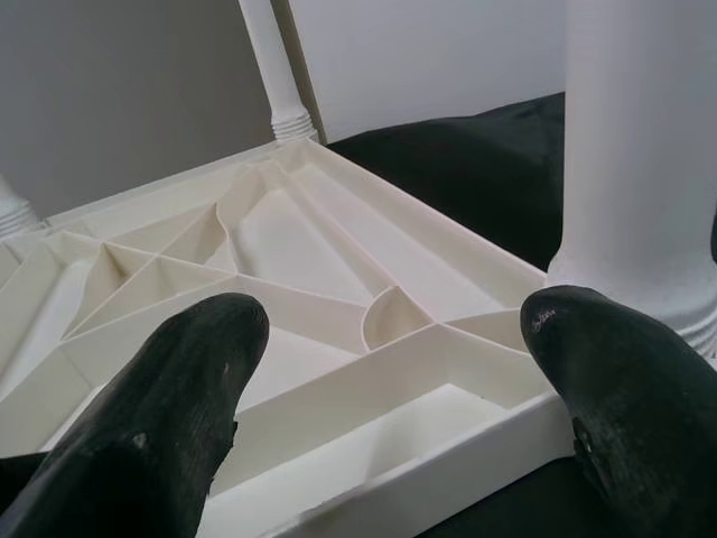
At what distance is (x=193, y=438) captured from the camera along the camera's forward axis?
0.215ft

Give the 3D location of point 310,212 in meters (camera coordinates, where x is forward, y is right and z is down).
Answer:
(0.347, -0.036, -0.039)

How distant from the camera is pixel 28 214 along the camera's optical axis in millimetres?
387

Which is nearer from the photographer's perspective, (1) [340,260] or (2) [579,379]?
(2) [579,379]

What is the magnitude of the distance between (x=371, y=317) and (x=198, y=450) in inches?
5.11

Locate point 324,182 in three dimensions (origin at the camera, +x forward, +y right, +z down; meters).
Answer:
(0.396, -0.029, -0.071)

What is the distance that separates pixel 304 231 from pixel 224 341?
24.9cm

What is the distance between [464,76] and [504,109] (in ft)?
0.163

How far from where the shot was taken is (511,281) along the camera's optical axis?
184 millimetres

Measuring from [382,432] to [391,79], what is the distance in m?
0.384

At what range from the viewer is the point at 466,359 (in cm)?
16.0

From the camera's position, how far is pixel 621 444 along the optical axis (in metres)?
0.070

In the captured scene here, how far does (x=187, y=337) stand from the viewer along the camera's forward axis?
7.3cm

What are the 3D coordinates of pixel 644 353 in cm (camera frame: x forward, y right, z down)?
(6.8, 4.4, 1.4)

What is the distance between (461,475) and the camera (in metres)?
0.116

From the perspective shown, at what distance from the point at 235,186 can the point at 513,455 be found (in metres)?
0.327

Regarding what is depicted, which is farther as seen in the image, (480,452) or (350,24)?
(350,24)

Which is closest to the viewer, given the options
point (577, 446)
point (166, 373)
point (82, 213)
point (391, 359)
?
point (166, 373)

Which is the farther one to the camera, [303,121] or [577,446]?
[303,121]

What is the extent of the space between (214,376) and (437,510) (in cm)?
7.8

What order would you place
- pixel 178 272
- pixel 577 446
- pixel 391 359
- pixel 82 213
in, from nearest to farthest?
pixel 577 446
pixel 391 359
pixel 178 272
pixel 82 213

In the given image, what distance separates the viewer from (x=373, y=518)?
10.6 cm

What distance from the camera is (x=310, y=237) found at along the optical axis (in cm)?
31.5
